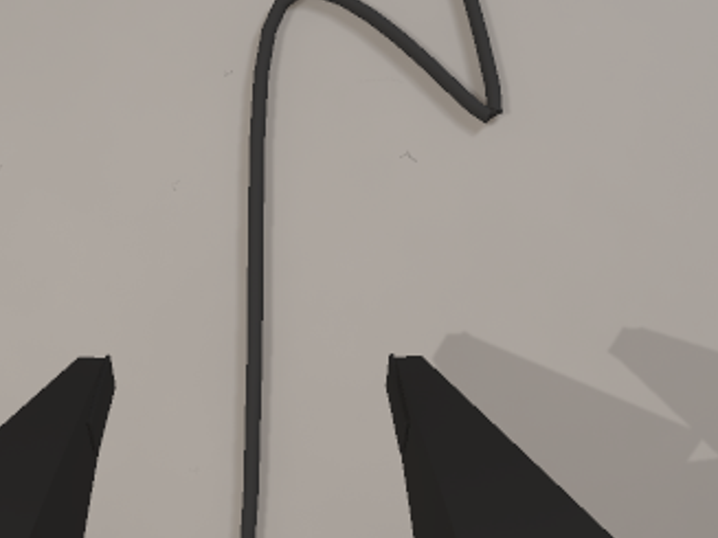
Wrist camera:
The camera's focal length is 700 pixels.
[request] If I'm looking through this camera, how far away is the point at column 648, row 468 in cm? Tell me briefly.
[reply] Close to 23.4cm.
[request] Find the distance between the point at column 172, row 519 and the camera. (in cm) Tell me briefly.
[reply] Depth: 24.3cm.
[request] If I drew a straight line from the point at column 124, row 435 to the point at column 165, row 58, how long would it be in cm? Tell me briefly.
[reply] 14.4cm or so.
